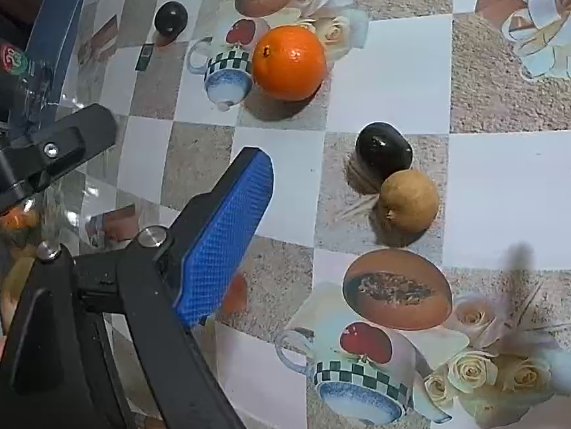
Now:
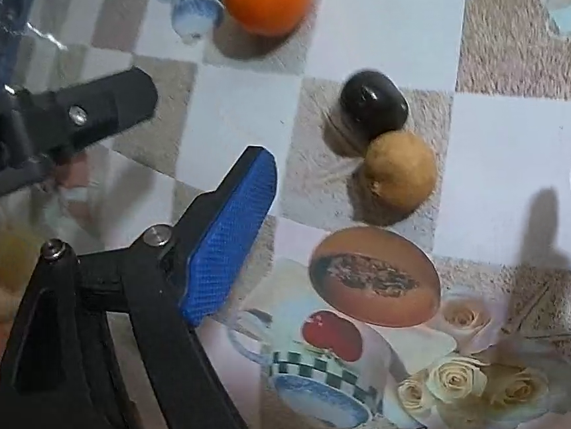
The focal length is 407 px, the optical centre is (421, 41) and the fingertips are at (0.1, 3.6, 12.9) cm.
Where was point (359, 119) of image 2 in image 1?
[373, 163]
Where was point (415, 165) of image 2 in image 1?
[420, 195]
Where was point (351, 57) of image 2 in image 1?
[363, 113]
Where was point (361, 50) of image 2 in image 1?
[370, 107]
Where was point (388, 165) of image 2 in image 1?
[398, 197]
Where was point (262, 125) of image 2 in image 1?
[294, 174]
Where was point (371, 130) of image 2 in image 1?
[383, 171]
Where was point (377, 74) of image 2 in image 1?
[384, 125]
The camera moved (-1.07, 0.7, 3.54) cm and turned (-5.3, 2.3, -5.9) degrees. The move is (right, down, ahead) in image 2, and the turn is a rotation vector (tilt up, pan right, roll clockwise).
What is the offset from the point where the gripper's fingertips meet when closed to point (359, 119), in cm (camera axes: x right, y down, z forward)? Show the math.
Match in image 1: (373, 163)
Lens distortion: small
Corrected for the turn = (373, 163) rotated by (5.3, -2.3, 5.9) degrees = (347, 117)
Disparity in x = 347 − 359 = -12 px
Pixels from centre = 347 − 421 = -74 px
Depth = (focal length × move right − pixels from centre × move ahead) ÷ disparity = (407 × (-1.07) − (-74) × 3.54) ÷ (-12) = (-435.49 − (-261.96)) ÷ (-12) = -173.53 ÷ (-12) = 14.5 cm
Right of the camera = (x − centre x) × depth ÷ focal length = (359 − 421) × 14.5 ÷ 407 = -2.2 cm
Down from the camera = (y − centre y) × depth ÷ focal length = (119 − 41) × 14.5 ÷ 407 = 2.8 cm
Offset = (right, down, depth) − fingertips = (-2.2, 2.8, 14.5) − (0.1, 3.6, 12.9) = (-2.3, -0.8, 1.6) cm
Is that point where the fingertips would close? no
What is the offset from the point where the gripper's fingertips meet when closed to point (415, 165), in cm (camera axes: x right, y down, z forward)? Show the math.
Match in image 1: (420, 195)
Lens distortion: small
Corrected for the turn = (420, 195) rotated by (5.3, -2.3, 5.9) degrees = (390, 152)
Disparity in x = 390 − 415 = -25 px
Pixels from centre = 390 − 421 = -31 px
Depth = (focal length × move right − pixels from centre × move ahead) ÷ disparity = (407 × (-1.07) − (-31) × 3.54) ÷ (-25) = (-435.49 − (-109.74)) ÷ (-25) = -325.75 ÷ (-25) = 13.0 cm
Right of the camera = (x − centre x) × depth ÷ focal length = (415 − 421) × 13.0 ÷ 407 = -0.2 cm
Down from the camera = (y − centre y) × depth ÷ focal length = (165 − 41) × 13.0 ÷ 407 = 4.0 cm
Offset = (right, down, depth) − fingertips = (-0.2, 4.0, 13.0) − (0.1, 3.6, 12.9) = (-0.3, 0.4, 0.1) cm
Is that point where the fingertips would close? yes
